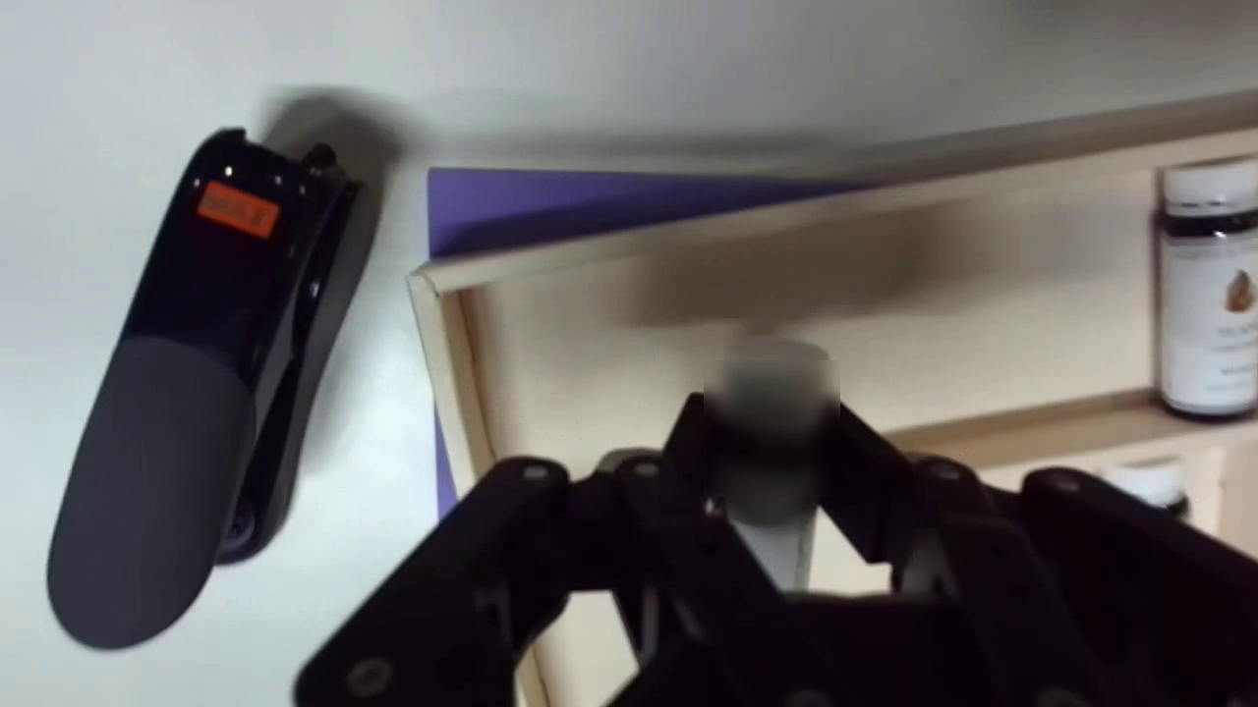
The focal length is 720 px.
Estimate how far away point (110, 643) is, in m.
0.17
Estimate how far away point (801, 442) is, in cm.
14.6
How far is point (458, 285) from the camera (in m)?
0.20
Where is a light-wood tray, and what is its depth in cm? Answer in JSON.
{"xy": [963, 276], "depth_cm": 22.3}
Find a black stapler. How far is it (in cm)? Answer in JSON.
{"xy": [190, 445], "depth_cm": 15.6}
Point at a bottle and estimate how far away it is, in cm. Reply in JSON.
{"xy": [1207, 224], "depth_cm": 20.9}
